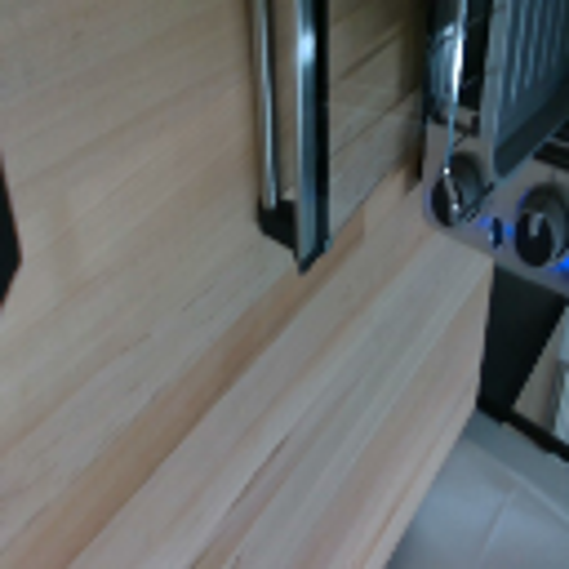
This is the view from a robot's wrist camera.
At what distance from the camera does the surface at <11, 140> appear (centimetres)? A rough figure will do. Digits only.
21

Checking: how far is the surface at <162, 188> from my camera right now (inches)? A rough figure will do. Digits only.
11

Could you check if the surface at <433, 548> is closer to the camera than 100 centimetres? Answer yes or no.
yes

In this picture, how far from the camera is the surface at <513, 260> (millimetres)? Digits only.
430

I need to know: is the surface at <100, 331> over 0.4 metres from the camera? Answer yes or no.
no

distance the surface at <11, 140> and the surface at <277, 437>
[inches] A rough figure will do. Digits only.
10

